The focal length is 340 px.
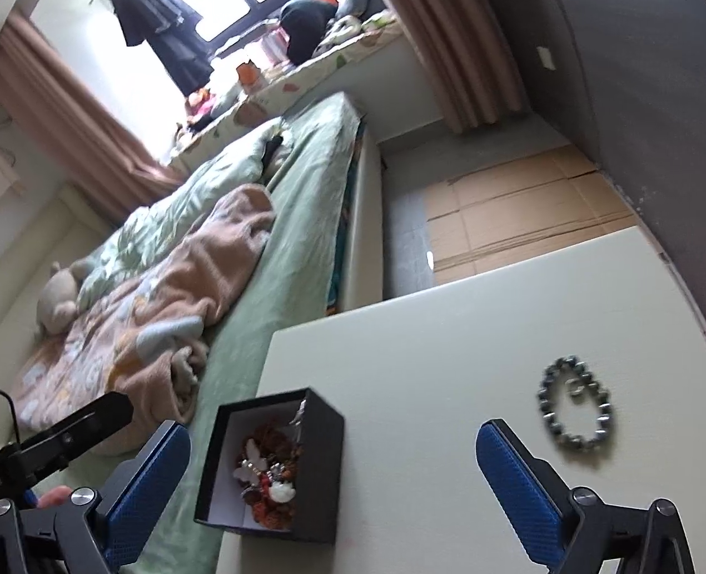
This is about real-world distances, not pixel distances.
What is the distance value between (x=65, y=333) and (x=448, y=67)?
2.074 meters

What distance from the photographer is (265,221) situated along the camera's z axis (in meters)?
0.666

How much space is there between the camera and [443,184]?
4.373ft

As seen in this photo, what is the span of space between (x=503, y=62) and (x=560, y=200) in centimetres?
78.8

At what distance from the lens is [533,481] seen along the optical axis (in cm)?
7.0

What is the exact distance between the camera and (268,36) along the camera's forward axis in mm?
1858

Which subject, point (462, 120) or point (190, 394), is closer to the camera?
point (190, 394)

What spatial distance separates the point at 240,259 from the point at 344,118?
2.879 feet

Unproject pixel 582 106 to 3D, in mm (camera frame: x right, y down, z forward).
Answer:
(774, -629, 841)

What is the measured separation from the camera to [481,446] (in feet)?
0.329

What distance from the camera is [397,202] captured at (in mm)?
1412

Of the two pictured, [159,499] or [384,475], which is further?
[384,475]

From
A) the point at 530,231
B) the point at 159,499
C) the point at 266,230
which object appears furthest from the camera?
the point at 530,231

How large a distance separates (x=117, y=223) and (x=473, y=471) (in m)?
2.624

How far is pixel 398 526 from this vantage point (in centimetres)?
20.0

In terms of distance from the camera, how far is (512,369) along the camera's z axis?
0.802 feet

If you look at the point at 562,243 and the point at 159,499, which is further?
the point at 562,243

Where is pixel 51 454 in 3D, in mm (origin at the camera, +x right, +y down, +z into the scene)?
(-130, 68, 91)

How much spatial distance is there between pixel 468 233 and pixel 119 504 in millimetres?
1126

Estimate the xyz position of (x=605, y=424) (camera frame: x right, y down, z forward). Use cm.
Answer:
(17.3, 8.5, 17.0)

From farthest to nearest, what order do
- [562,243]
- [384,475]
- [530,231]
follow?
1. [530,231]
2. [562,243]
3. [384,475]

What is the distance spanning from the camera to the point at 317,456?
9.11 inches

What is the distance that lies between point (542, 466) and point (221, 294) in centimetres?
52.3
